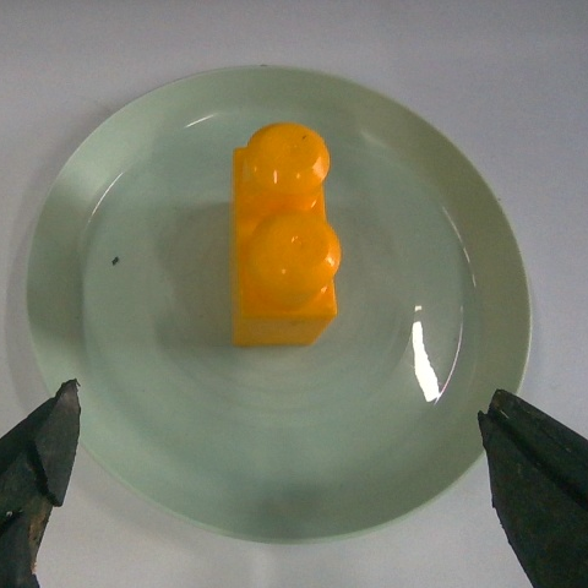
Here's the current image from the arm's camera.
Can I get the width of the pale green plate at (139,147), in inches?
about 7.3in

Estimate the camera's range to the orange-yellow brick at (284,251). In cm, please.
about 14.2cm

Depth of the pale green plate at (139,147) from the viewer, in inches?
about 8.3in

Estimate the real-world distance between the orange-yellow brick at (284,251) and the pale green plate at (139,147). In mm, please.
about 103mm

